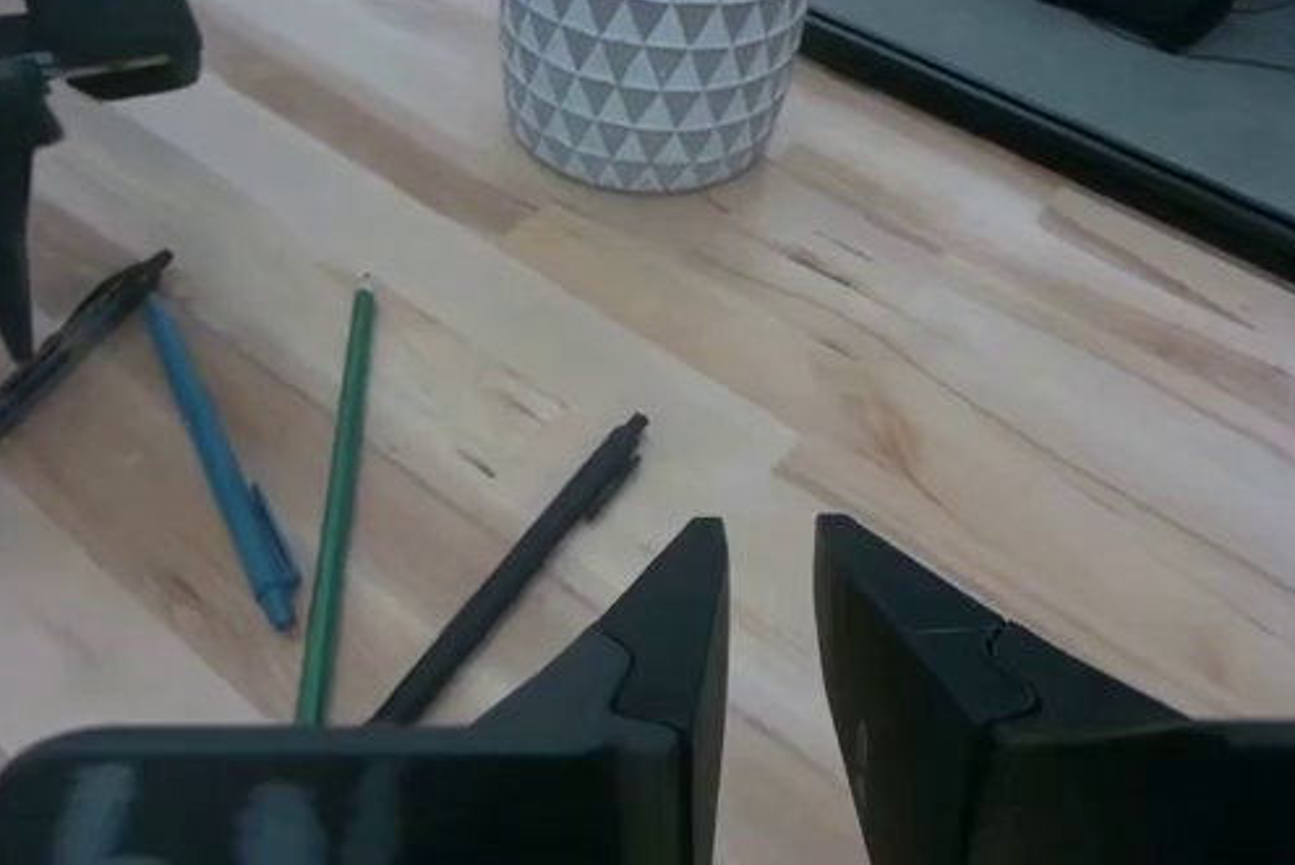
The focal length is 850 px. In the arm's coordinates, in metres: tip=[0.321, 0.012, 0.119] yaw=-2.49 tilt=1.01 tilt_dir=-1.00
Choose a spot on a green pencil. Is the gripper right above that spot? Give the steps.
Green pencil: at (353, 393)
Going straight down, the gripper lands at: (657, 792)
Error right in the image ≈ -0.107 m
Error up in the image ≈ 0.123 m
Image right, in the arm's axes = (cos(yaw), sin(yaw)) = (cos(-2.49), sin(-2.49)) = (-0.795, -0.606)
Image up, in the arm's axes = (-sin(yaw), cos(yaw)) = (0.606, -0.795)
Move = error right * image right + error up * image up = -0.107 * (-0.795, -0.606) + 0.123 * (0.606, -0.795) = (0.160, -0.033) m
Goal = tip + move = (0.321, 0.012) + (0.160, -0.033) = (0.481, -0.021) m
Distance to move = sqrt(0.160^2 + (-0.033)^2) = 0.163 m
Lined up (within 0.02 m)? 0.163 >= 0.02, so no
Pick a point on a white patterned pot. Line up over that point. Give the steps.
White patterned pot: at (654, 11)
Going straight down, the gripper lands at: (657, 792)
Error right in the image ≈ -0.016 m
Error up in the image ≈ 0.250 m
Image right, in the arm's axes = (cos(yaw), sin(yaw)) = (cos(-2.49), sin(-2.49)) = (-0.795, -0.606)
Image up, in the arm's axes = (-sin(yaw), cos(yaw)) = (0.606, -0.795)
Move = error right * image right + error up * image up = -0.016 * (-0.795, -0.606) + 0.250 * (0.606, -0.795) = (0.164, -0.189) m
Goal = tip + move = (0.321, 0.012) + (0.164, -0.189) = (0.485, -0.177) m
Distance to move = sqrt(0.164^2 + (-0.189)^2) = 0.250 m
Lined up to begin with (within 0.02 m)? 0.250 >= 0.02, so no
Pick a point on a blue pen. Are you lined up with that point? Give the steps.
Blue pen: at (259, 547)
Going straight down, the gripper lands at: (657, 792)
Error right in the image ≈ -0.120 m
Error up in the image ≈ 0.062 m
Image right, in the arm's axes = (cos(yaw), sin(yaw)) = (cos(-2.49), sin(-2.49)) = (-0.795, -0.606)
Image up, in the arm's axes = (-sin(yaw), cos(yaw)) = (0.606, -0.795)
Move = error right * image right + error up * image up = -0.120 * (-0.795, -0.606) + 0.062 * (0.606, -0.795) = (0.133, 0.023) m
Goal = tip + move = (0.321, 0.012) + (0.133, 0.023) = (0.454, 0.035) m
Distance to move = sqrt(0.133^2 + 0.023^2) = 0.135 m
Lined up (within 0.02 m)? 0.135 >= 0.02, so no
